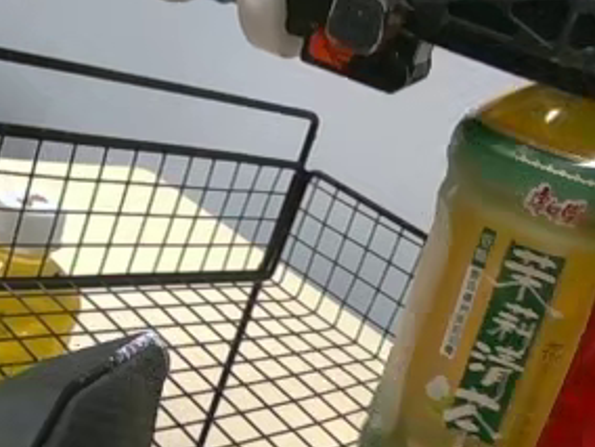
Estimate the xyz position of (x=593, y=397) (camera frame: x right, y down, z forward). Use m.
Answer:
(0.063, 0.037, 0.166)

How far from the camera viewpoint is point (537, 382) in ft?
0.669

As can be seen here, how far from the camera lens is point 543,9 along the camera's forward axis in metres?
0.184

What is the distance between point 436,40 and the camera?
0.200 m

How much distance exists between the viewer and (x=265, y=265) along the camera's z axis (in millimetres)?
378

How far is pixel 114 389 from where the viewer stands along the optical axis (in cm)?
8.6

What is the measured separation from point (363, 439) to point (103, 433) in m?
0.170

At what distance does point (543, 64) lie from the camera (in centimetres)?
19.1

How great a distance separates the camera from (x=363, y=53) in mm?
204

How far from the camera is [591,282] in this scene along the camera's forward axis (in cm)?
19.3

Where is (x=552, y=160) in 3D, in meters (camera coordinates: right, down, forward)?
(0.060, -0.015, 0.191)

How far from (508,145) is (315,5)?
59 mm

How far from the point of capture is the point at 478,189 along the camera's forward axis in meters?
0.202

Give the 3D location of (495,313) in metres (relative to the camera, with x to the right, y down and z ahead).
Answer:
(0.050, 0.023, 0.203)

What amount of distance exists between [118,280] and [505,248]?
16.8 cm
